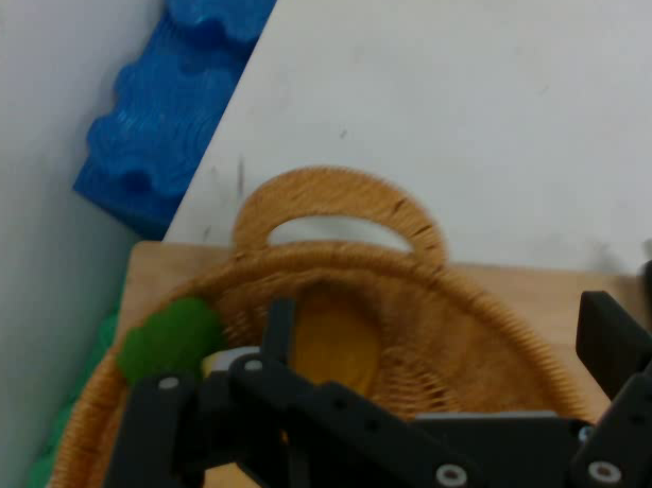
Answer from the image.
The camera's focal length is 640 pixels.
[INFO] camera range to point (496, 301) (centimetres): 31.5
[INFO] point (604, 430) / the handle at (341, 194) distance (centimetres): 20.1
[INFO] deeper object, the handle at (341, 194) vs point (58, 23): point (58, 23)
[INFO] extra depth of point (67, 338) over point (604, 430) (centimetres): 51.9
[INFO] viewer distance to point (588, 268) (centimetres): 40.0
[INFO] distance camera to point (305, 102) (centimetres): 45.7
